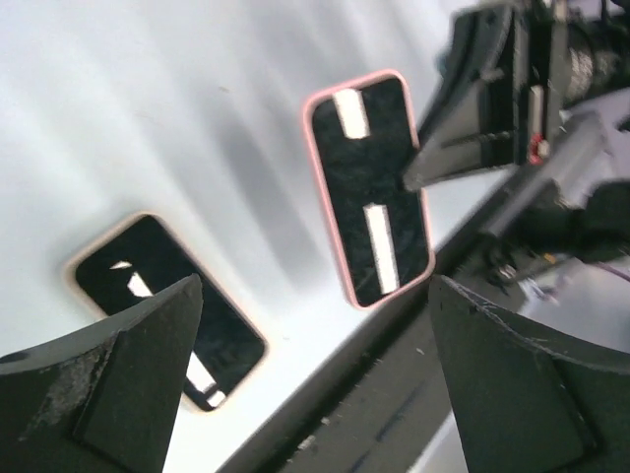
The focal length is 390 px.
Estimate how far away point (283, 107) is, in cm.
34.5
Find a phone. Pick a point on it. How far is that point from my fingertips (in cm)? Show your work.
Where the fingertips would meet: at (313, 285), depth ≈ 14.9 cm
Phone: at (359, 128), depth ≈ 23.3 cm
Ahead = object depth - fingertip depth = 23.3 - 14.9 = 8.4 cm
Right of the fingertips ≈ 2.7 cm
Down from the fingertips ≈ -8.5 cm
Distance = √(ahead² + right² + down²) = √(8.4² + 2.7² + (-8.5)²) = 12.3 cm
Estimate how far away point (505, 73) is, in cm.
23.6
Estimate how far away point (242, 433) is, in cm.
30.9
